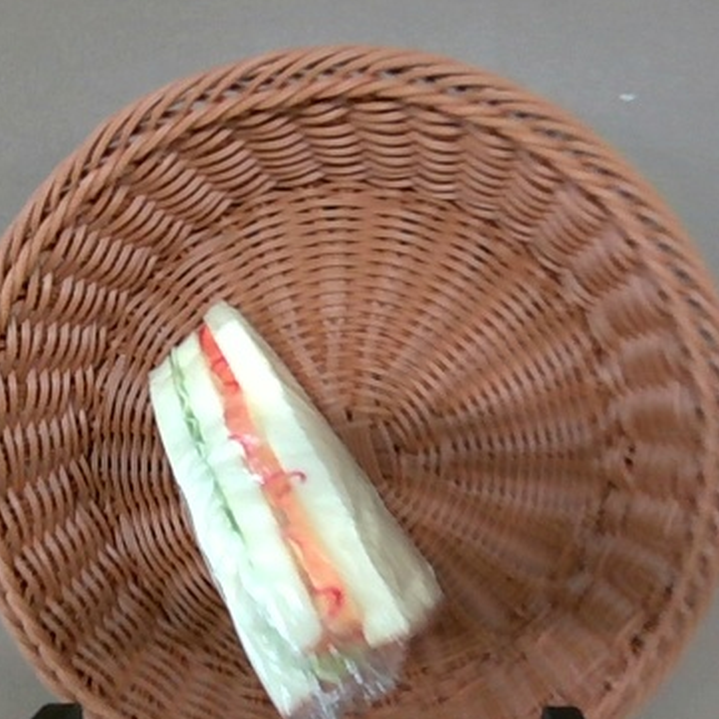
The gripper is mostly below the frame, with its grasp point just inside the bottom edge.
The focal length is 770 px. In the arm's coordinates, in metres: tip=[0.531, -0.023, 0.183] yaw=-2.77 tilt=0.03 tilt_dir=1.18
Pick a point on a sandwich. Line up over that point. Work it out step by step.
Sandwich: pixel (293, 530)
Going straight down, the gripper lands at: (337, 608)
Offset right in the image ≈ -0.014 m
Offset up in the image ≈ 0.018 m
Image right, in the arm's axes = (cos(yaw), sin(yaw)) = (cos(-2.77), sin(-2.77)) = (-0.932, -0.363)
Image up, in the arm's axes = (-sin(yaw), cos(yaw)) = (0.363, -0.932)
Move = offset right × image right + offset up × image up = -0.014 × (-0.932, -0.363) + 0.018 × (0.363, -0.932) = (0.020, -0.012) m
Target = tip + move = (0.531, -0.023) + (0.020, -0.012) = (0.551, -0.035) m
Length of the move = √(0.020² + (-0.012)²) = 0.023 m
Lined up before the move (within 0.02 m)? 0.023 ≥ 0.02, so no
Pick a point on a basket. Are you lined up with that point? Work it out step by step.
Basket: pixel (530, 381)
Going straight down, the gripper lands at: (337, 608)
Offset right in the image ≈ 0.074 m
Offset up in the image ≈ 0.058 m
Image right, in the arm's axes = (cos(yaw), sin(yaw)) = (cos(-2.77), sin(-2.77)) = (-0.932, -0.363)
Image up, in the arm's axes = (-sin(yaw), cos(yaw)) = (0.363, -0.932)
Move = offset right × image right + offset up × image up = 0.074 × (-0.932, -0.363) + 0.058 × (0.363, -0.932) = (-0.048, -0.081) m
Target = tip + move = (0.531, -0.023) + (-0.048, -0.081) = (0.483, -0.104) m
Length of the move = √((-0.048)² + (-0.081)²) = 0.094 m
Lined up (within 0.02 m)? 0.094 ≥ 0.02, so no
